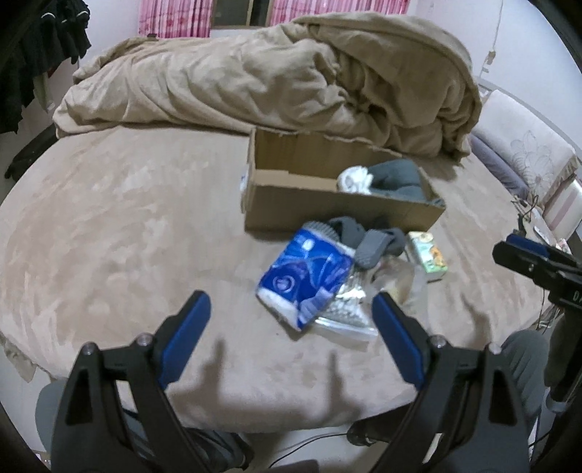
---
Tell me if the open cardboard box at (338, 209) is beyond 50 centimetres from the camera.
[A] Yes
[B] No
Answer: B
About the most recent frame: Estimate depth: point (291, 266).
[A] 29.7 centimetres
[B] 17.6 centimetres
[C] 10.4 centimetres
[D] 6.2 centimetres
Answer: B
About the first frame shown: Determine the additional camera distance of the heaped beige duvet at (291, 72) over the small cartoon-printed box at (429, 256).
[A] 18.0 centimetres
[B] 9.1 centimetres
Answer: B
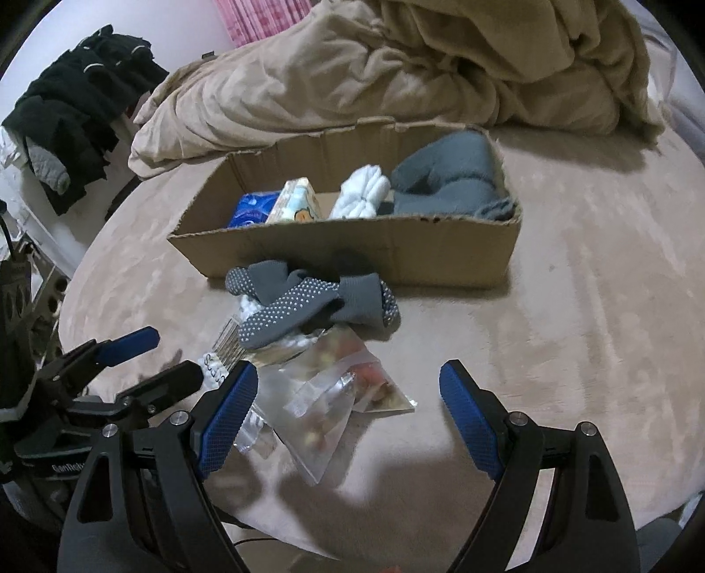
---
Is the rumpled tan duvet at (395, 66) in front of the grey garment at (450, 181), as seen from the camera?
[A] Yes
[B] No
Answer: B
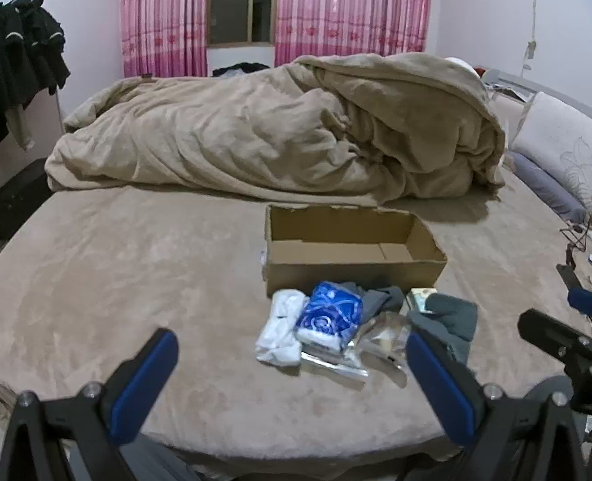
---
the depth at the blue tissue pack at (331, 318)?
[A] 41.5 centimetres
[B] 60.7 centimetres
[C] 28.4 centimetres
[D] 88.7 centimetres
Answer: C
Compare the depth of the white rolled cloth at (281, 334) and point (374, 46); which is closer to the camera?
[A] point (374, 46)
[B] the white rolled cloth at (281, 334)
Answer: B
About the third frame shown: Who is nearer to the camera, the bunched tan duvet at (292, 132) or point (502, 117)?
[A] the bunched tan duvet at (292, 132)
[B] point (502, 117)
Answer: A
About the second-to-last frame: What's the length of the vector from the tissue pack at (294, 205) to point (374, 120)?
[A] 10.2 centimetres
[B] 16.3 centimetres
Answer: A
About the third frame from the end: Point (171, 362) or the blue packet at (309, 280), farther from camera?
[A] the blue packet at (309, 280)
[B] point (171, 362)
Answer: A
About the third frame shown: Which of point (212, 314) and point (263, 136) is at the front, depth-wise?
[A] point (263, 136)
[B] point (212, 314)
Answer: B
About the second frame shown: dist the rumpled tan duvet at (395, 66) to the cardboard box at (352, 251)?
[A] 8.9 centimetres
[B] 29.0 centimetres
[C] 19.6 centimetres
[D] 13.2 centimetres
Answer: B
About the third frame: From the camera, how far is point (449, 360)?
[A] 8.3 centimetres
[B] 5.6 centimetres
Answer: A
